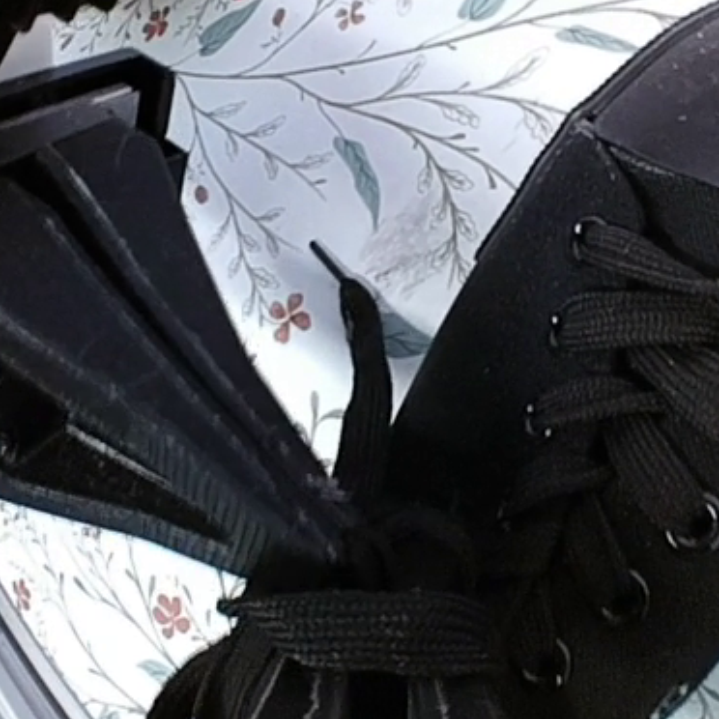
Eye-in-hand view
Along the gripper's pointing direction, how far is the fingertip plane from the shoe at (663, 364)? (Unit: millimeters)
18mm

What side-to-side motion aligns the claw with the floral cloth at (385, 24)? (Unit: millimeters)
5mm right

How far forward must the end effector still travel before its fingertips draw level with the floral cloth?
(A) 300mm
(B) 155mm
B

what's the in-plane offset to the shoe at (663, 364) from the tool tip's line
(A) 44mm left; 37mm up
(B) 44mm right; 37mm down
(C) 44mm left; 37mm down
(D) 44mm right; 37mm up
D

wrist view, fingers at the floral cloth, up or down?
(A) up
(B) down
A

